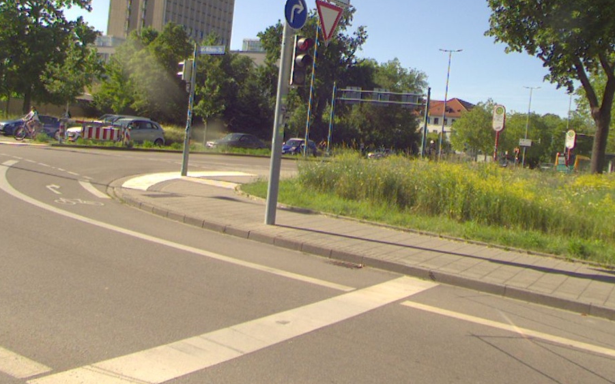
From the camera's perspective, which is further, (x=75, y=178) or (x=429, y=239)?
(x=75, y=178)

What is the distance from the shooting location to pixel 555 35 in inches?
941

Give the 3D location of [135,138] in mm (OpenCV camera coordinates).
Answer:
(-9224, -2746, 35766)

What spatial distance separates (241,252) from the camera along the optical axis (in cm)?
940

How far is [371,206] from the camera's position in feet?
46.2

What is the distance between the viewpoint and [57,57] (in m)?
54.0

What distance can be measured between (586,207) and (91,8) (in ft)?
159

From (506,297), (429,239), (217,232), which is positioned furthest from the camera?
(429,239)

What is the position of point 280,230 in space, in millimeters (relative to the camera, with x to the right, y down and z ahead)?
(-450, 605, 11119)

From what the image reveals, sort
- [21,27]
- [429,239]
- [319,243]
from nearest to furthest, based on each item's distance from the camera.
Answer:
[319,243] → [429,239] → [21,27]

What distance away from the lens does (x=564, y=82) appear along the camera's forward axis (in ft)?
80.2

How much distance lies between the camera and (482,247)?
37.9 feet

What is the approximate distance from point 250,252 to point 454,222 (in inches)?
205

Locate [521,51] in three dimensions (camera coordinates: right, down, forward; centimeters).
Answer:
(869, -551, 2735)

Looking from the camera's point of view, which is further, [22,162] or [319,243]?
[22,162]

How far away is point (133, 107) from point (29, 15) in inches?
634

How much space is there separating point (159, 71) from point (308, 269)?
61024mm

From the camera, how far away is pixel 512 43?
83.1 ft

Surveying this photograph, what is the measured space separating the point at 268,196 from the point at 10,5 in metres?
45.4

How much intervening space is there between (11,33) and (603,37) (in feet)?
137

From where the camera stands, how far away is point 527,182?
16.8 metres

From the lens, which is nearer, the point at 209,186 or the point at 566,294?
the point at 566,294

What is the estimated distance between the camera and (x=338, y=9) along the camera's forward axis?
39.3 ft
